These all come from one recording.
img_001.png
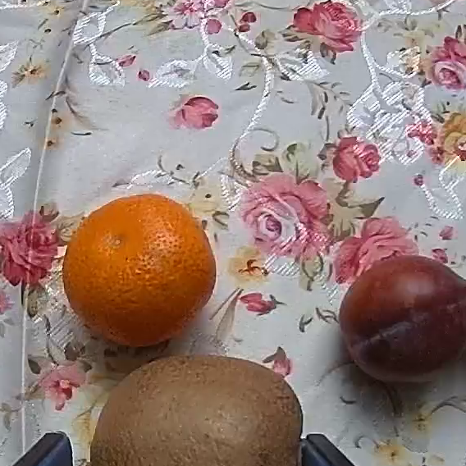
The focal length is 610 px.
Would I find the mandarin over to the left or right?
left

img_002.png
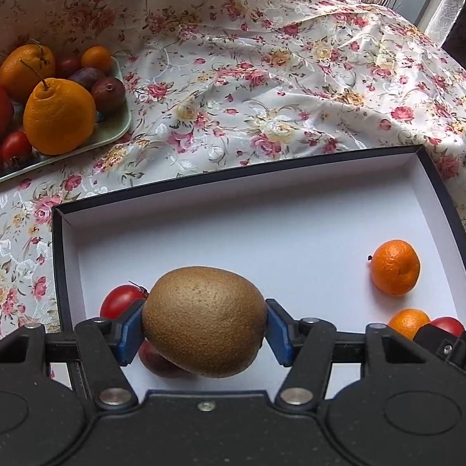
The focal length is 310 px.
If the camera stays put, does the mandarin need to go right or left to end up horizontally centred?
left

